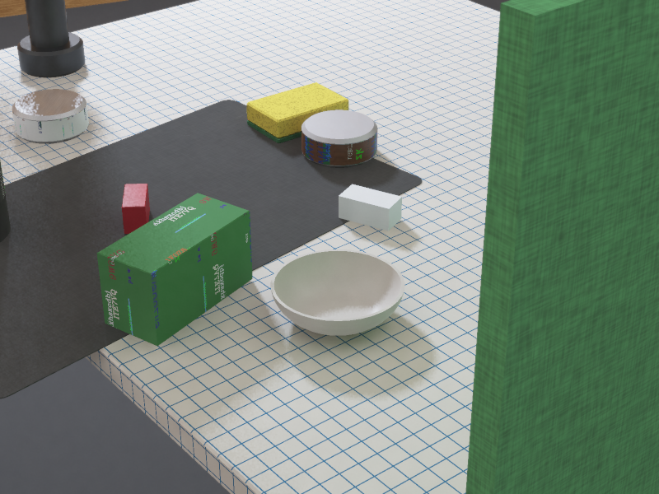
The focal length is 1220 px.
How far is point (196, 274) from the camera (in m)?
1.07
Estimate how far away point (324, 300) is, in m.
1.11
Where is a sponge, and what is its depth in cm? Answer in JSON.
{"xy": [292, 110], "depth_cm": 140.4}
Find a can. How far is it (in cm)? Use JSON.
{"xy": [339, 138], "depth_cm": 132.6}
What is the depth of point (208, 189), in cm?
129.9
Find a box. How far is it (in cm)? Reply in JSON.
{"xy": [175, 267], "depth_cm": 103.8}
